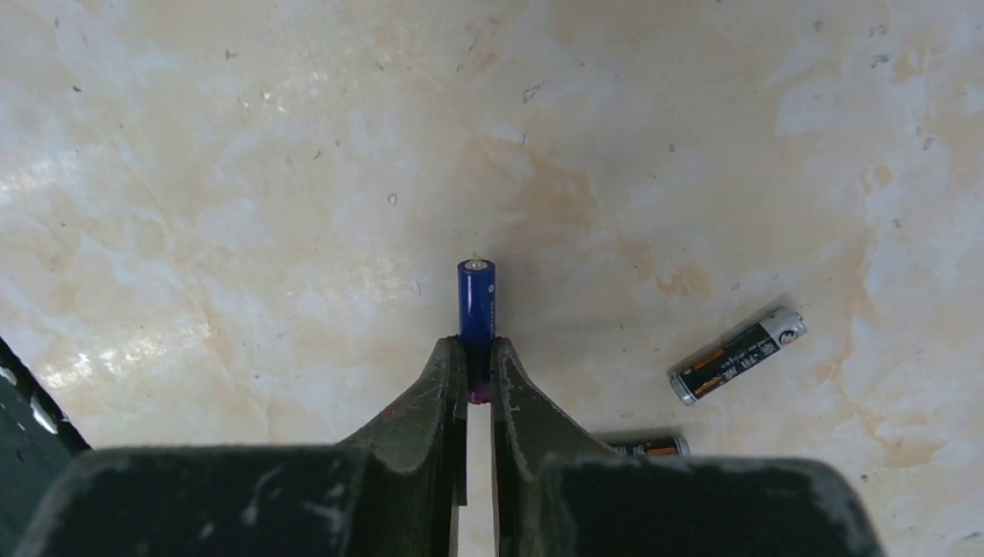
Based on the photo, the length of the grey battery located at x=737, y=356 is estimated at 4.3 centimetres.
distance from the grey battery located at x=737, y=356 to the blue battery located at x=476, y=299 is roughly 8.2 centimetres
The depth of the blue battery located at x=476, y=299 is 13.7 centimetres.
From the viewpoint of this photo, the grey battery located at x=737, y=356 is 15.1 centimetres away.
